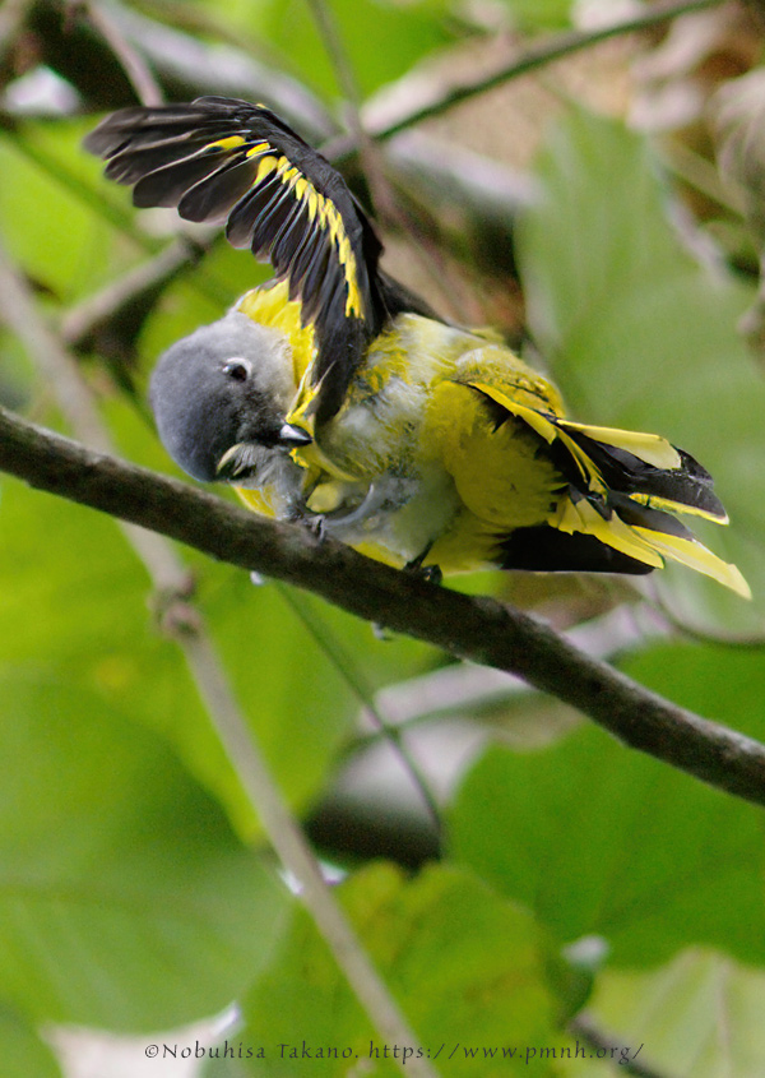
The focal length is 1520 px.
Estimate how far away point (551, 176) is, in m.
0.348
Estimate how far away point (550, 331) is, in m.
0.335
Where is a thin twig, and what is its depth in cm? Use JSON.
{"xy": [369, 704], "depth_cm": 26.1}
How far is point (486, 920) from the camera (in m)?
0.266
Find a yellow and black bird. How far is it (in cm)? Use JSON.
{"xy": [381, 383], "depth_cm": 23.6}
